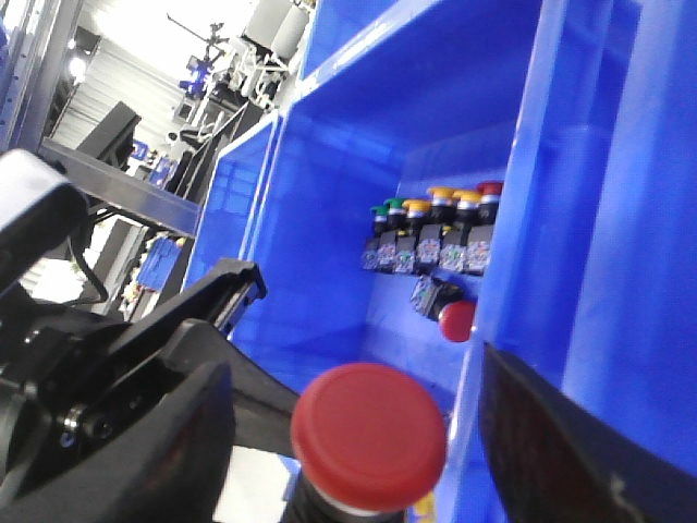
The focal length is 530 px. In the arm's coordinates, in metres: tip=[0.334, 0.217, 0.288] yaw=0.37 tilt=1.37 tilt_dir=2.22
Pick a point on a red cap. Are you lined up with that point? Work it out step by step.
Red cap: pixel (366, 427)
Spot straight below the gripper: (431, 426)
Gap right in the image ≈ -0.009 m
Gap up in the image ≈ 0.000 m
Image right, in the arm's axes = (cos(yaw), sin(yaw)) = (cos(0.37), sin(0.37)) = (0.932, 0.362)
Image up, in the arm's axes = (-sin(yaw), cos(yaw)) = (-0.362, 0.932)
Move = gap right * image right + gap up * image up = -0.009 * (0.932, 0.362) + 0.000 * (-0.362, 0.932) = (-0.008, -0.003) m
Target = tip + move = (0.334, 0.217) + (-0.008, -0.003) = (0.326, 0.214) m
Distance to move = sqrt((-0.008)^2 + (-0.003)^2) = 0.009 m
Lined up (within 0.02 m)? 0.009 < 0.02, so yes
